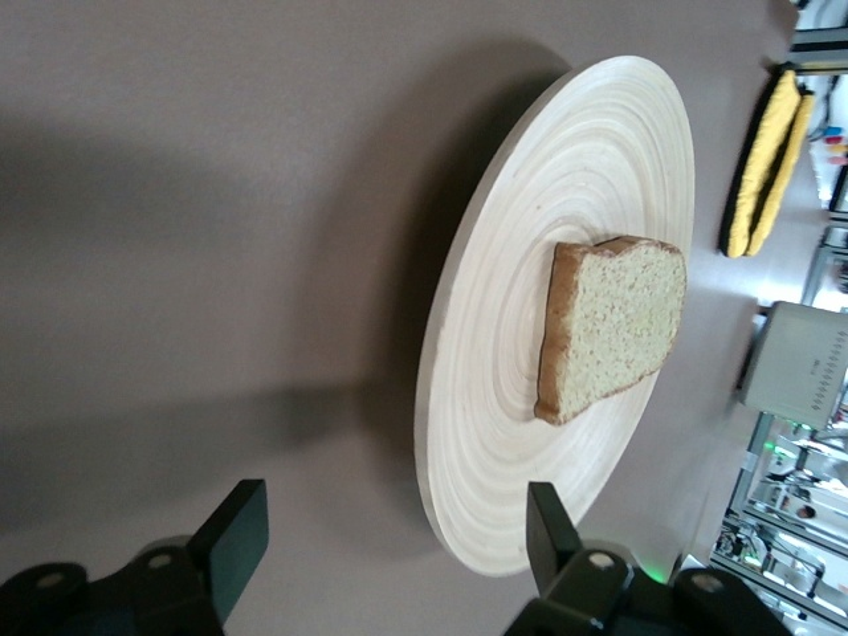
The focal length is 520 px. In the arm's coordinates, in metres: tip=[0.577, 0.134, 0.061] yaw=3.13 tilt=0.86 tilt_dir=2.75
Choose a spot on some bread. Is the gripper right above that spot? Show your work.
Bread: at (616, 292)
Where the gripper would land: (278, 438)
Offset right in the image: about 0.235 m
Offset up in the image: about 0.011 m
Image right, in the arm's axes = (cos(yaw), sin(yaw)) = (cos(3.13), sin(3.13)) = (-1.000, 0.012)
Image up, in the arm's axes = (-sin(yaw), cos(yaw)) = (-0.012, -1.000)
Move = offset right * image right + offset up * image up = 0.235 * (-1.000, 0.012) + 0.011 * (-0.012, -1.000) = (-0.235, -0.008) m
New position = tip + move = (0.577, 0.134) + (-0.235, -0.008) = (0.342, 0.126) m
Distance to move = sqrt((-0.235)^2 + (-0.008)^2) = 0.235 m
Lined up (within 0.02 m)? 0.235 >= 0.02, so no
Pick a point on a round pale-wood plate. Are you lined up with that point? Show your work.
Round pale-wood plate: at (596, 164)
Where the gripper would land: (278, 438)
Offset right in the image: about 0.212 m
Offset up in the image: about 0.093 m
Image right, in the arm's axes = (cos(yaw), sin(yaw)) = (cos(3.13), sin(3.13)) = (-1.000, 0.012)
Image up, in the arm's axes = (-sin(yaw), cos(yaw)) = (-0.012, -1.000)
Move = offset right * image right + offset up * image up = 0.212 * (-1.000, 0.012) + 0.093 * (-0.012, -1.000) = (-0.213, -0.090) m
New position = tip + move = (0.577, 0.134) + (-0.213, -0.090) = (0.364, 0.044) m
Distance to move = sqrt((-0.213)^2 + (-0.090)^2) = 0.231 m
Lined up (within 0.02 m)? 0.231 >= 0.02, so no
